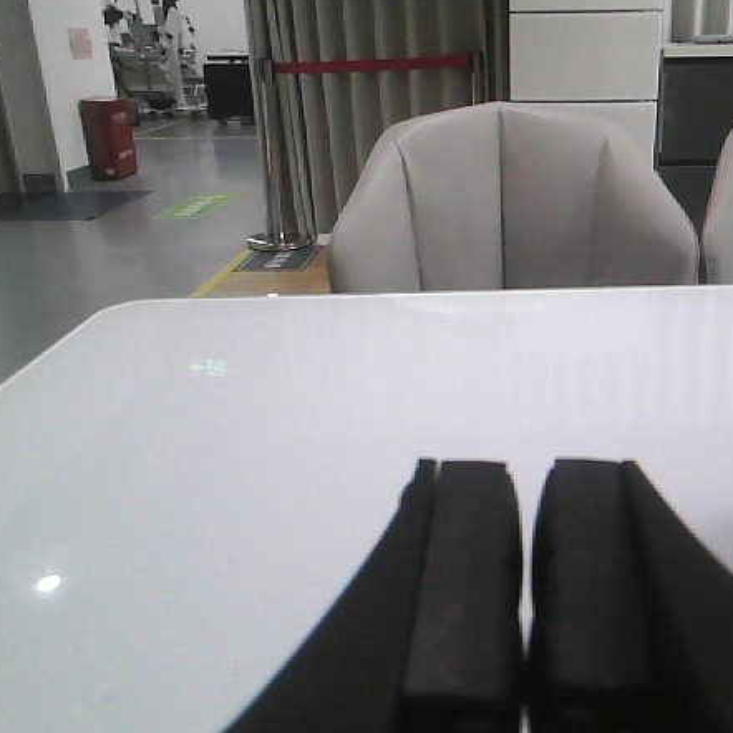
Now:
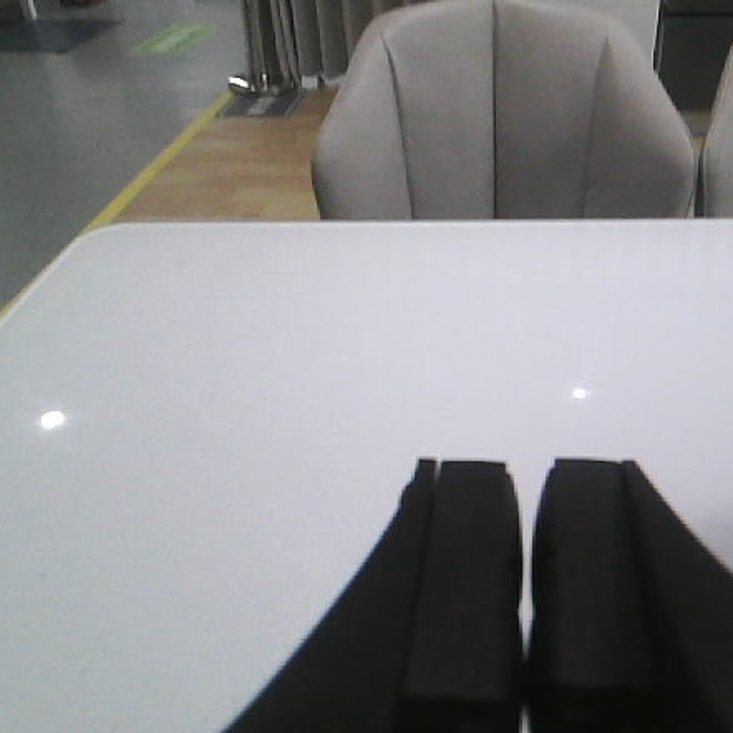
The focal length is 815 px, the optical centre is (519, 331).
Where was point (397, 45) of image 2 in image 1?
[409, 148]
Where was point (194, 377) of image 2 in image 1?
[205, 415]
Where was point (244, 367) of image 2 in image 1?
[255, 406]
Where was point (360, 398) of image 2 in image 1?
[371, 427]
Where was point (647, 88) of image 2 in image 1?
[647, 182]
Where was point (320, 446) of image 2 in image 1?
[331, 465]
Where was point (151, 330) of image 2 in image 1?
[165, 381]
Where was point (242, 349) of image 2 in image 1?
[254, 392]
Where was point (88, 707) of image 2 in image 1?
[79, 688]
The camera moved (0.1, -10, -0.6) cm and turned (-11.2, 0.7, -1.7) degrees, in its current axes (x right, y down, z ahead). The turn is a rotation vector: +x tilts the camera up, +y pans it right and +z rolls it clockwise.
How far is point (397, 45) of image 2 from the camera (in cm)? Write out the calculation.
Match in image 1: (409, 148)
Lens distortion: small
Without the rotation = (409, 148) rotated by (11.2, -0.7, 1.7) degrees = (399, -34)
Shift in y = -34 − 45 = -79 px
Pixels from centre = -34 − 331 = -365 px
Depth = (focal length × move down − pixels from centre × move ahead) ÷ shift = (815 × (-10) − (-365) × (-0.6)) ÷ (-79) = (-8150 − 219) ÷ (-79) = -8369 ÷ (-79) = 105.9 cm
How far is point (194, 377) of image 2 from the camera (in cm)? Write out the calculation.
Match in image 1: (205, 415)
Lens distortion: small
Without the rotation = (205, 415) rotated by (11.2, -0.7, 1.7) degrees = (193, 246)
Shift in y = 246 − 377 = -131 px
Pixels from centre = 246 − 331 = -85 px
Depth = (focal length × move down − pixels from centre × move ahead) ÷ shift = (815 × (-10) − (-85) × (-0.6)) ÷ (-131) = (-8150 − 51) ÷ (-131) = -8201 ÷ (-131) = 62.6 cm
